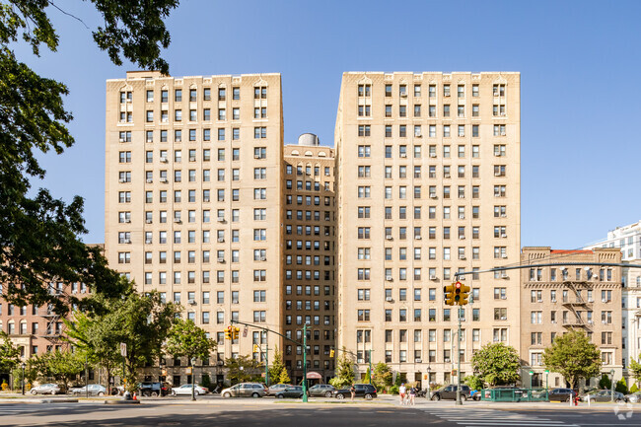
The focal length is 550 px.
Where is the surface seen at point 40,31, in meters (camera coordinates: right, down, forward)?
(-9.79, -6.39, 19.33)

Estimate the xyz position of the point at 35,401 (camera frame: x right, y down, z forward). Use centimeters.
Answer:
(-2544, 1678, 4916)

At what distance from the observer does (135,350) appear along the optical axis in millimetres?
63594

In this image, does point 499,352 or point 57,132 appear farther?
point 499,352

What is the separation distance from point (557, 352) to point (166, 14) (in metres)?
72.3

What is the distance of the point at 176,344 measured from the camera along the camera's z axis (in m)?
73.9

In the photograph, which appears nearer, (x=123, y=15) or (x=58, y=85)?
(x=123, y=15)

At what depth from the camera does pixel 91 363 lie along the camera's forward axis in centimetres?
6519

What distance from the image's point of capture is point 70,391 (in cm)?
7206

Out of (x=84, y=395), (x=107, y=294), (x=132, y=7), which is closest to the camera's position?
(x=132, y=7)

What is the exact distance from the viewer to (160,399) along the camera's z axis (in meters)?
55.5

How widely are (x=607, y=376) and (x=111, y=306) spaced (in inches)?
2657

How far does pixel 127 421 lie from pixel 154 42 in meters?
20.7

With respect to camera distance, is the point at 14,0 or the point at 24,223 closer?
the point at 14,0

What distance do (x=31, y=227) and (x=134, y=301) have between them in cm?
4221

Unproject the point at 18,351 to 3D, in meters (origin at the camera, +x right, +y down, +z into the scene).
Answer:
(-43.28, 19.77, 79.00)

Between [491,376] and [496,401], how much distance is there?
24.3 m

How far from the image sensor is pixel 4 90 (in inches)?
805

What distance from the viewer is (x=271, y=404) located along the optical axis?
4284 cm

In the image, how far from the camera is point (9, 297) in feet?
81.8

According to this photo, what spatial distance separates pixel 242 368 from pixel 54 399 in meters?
28.8

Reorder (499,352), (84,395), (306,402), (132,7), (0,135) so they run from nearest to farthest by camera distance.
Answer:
(132,7)
(0,135)
(306,402)
(84,395)
(499,352)

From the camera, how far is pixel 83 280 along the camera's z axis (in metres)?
25.4
